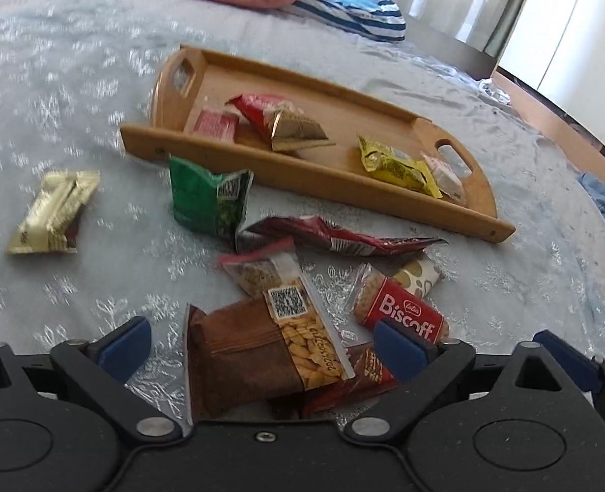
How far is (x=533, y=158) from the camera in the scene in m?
0.745

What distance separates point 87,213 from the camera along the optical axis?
0.189 metres

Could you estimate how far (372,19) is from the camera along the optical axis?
1.168m

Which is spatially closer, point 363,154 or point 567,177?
point 363,154

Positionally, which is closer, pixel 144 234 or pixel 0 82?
pixel 144 234

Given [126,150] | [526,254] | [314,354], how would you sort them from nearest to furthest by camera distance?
[314,354]
[126,150]
[526,254]

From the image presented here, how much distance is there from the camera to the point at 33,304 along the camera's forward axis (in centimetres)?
13.6

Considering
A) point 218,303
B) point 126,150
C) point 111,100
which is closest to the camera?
point 218,303

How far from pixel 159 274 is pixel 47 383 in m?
0.109

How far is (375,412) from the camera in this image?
67 mm

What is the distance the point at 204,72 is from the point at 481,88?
1.281 m

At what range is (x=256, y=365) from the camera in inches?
5.54

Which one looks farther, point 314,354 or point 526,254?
point 526,254

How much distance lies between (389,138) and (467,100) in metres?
0.700

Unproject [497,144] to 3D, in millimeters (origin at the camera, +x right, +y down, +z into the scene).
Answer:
(431, -214, 701)

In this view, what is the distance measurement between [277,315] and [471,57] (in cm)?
200.0

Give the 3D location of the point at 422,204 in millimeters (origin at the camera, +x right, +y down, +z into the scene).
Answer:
(105, -35, 307)

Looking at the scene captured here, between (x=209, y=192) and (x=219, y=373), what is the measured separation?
0.102 metres

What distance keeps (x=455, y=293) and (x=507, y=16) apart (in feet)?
6.276

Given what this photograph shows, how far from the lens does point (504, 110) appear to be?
110.2cm

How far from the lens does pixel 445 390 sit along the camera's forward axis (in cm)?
7.5

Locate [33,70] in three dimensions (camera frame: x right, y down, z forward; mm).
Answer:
(-287, -190, 284)

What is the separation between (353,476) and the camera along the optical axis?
5.0 centimetres
